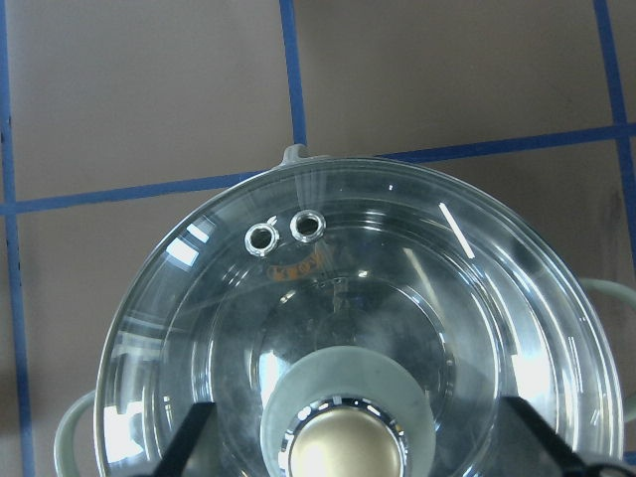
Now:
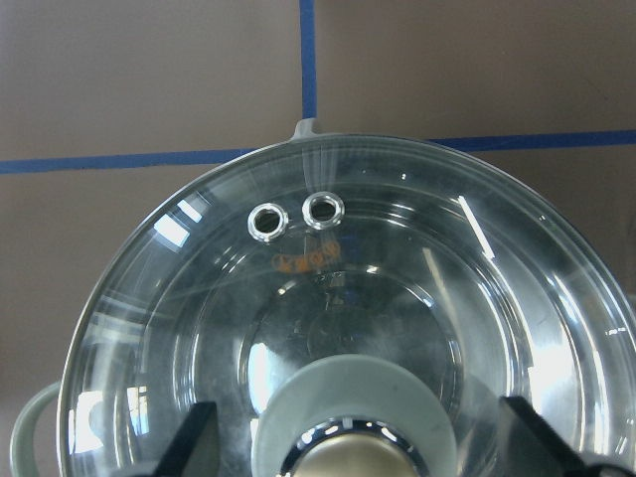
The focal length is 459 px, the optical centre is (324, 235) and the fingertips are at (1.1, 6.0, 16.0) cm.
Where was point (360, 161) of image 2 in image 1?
[340, 180]
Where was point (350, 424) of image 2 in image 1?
[339, 401]
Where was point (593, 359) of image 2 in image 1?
[562, 344]
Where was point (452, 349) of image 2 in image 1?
[443, 341]
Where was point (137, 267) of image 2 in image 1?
[153, 287]
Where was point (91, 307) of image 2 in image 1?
[116, 327]
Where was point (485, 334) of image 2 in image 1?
[471, 325]
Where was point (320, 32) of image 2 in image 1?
[304, 62]
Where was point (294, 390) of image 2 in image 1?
[292, 379]
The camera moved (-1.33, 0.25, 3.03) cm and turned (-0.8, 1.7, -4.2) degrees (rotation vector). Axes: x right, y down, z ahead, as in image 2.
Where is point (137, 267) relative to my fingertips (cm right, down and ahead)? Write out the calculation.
Same point in image 1: (153, 287)
Lens distortion: small
Without the rotation = (153, 287) rotated by (0.8, -1.7, 4.2) degrees = (134, 268)
Parallax in x = 134 - 137 = -3 px, too small to triangulate
Depth by eye ≈ 20.0 cm
Right of the camera = (x - centre x) · depth / focal length = (137 - 324) · 20.0 / 459 = -8.1 cm
Down from the camera = (y - centre y) · depth / focal length = (267 - 235) · 20.0 / 459 = 1.4 cm
From the fingertips = (right, down, depth) - fingertips = (-8.1, 1.4, 20.0) - (1.1, 6.0, 16.0) = (-9.2, -4.6, 4.0) cm
If I closed now, would that point be between the fingertips? no
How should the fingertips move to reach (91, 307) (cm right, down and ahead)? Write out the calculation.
Same point in image 1: (116, 327)
Lens distortion: small
Without the rotation = (116, 327) rotated by (0.8, -1.7, 4.2) degrees = (94, 305)
Parallax in x = 94 - 91 = 3 px, too small to triangulate
Depth by eye ≈ 19.4 cm
Right of the camera = (x - centre x) · depth / focal length = (91 - 324) · 19.4 / 459 = -9.8 cm
Down from the camera = (y - centre y) · depth / focal length = (307 - 235) · 19.4 / 459 = 3.0 cm
From the fingertips = (right, down, depth) - fingertips = (-9.8, 3.0, 19.4) - (1.1, 6.0, 16.0) = (-10.9, -3.0, 3.4) cm
If I closed now, would that point be between the fingertips? no
